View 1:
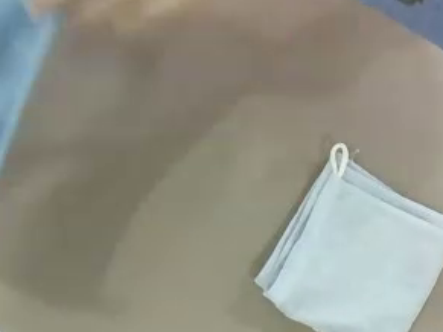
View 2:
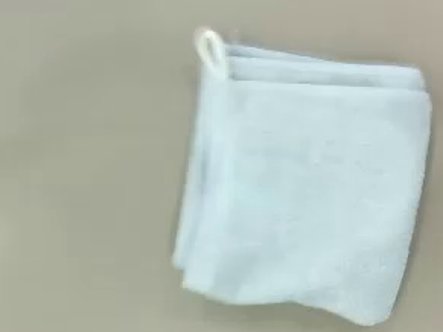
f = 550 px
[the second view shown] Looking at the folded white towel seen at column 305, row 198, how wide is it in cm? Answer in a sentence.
Side to side, the width of the folded white towel seen at column 305, row 198 is about 17.6 cm.
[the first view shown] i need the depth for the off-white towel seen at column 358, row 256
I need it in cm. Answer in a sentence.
As far as I can tell, the off-white towel seen at column 358, row 256 is 58.7 cm from the camera.
